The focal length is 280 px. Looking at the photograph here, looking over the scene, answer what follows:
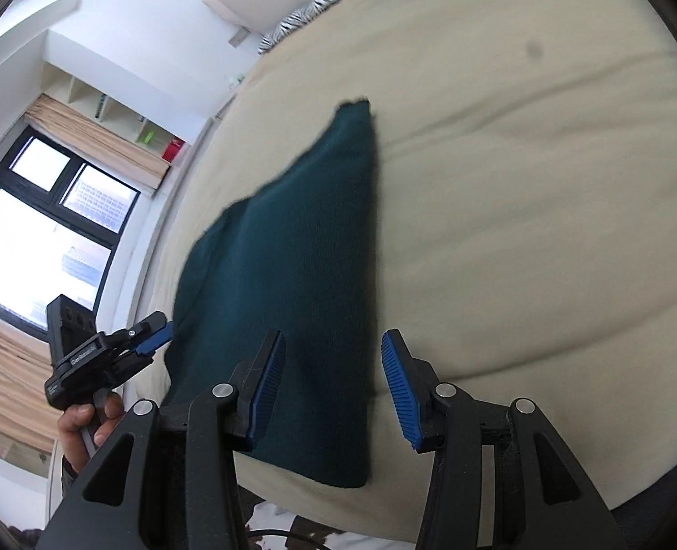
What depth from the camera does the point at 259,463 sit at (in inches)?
6.63

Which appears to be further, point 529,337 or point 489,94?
point 489,94

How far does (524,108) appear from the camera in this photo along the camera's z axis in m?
0.144

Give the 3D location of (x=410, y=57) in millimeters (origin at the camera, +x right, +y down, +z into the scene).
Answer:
(97, -287, 275)

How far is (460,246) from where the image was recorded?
5.78 inches

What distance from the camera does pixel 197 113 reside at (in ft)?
5.961

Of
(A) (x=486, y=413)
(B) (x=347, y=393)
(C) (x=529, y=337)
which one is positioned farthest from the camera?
(B) (x=347, y=393)

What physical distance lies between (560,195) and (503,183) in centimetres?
3.7

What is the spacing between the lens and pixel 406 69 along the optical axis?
10.52 inches

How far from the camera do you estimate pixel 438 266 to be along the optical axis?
5.94 inches

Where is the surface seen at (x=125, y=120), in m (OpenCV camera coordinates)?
(-2.122, -1.559, 1.836)

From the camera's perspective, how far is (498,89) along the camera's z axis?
0.546 feet

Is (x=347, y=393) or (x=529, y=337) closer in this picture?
(x=529, y=337)

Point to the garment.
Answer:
(304, 257)

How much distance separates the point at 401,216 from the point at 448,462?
0.157 metres

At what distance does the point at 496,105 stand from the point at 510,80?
40mm

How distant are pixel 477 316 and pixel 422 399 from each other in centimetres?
6.5

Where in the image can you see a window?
(48, 229)

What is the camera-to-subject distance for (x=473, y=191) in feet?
0.504
